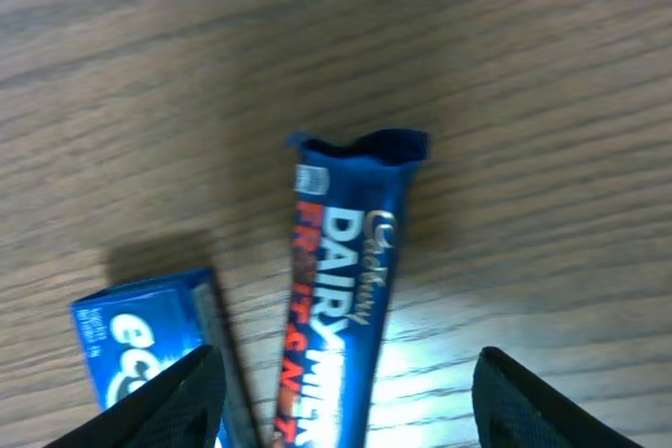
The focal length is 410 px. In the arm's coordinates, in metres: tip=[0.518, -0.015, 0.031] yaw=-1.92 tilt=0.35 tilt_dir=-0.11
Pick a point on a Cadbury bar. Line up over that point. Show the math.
Cadbury bar: pixel (355, 176)
Spot straight below the gripper: (347, 338)
Error right in the image ≈ 0.002 m
Error up in the image ≈ 0.045 m
Image right, in the arm's axes = (cos(yaw), sin(yaw)) = (cos(-1.92), sin(-1.92)) = (-0.342, -0.940)
Image up, in the arm's axes = (-sin(yaw), cos(yaw)) = (0.940, -0.342)
Move = error right × image right + error up × image up = 0.002 × (-0.342, -0.940) + 0.045 × (0.940, -0.342) = (0.042, -0.017) m
New position = tip + move = (0.518, -0.015) + (0.042, -0.017) = (0.560, -0.032) m
Distance to move = √(0.042² + (-0.017)²) = 0.045 m
Already lined up (within 0.02 m)? 0.045 ≥ 0.02, so no
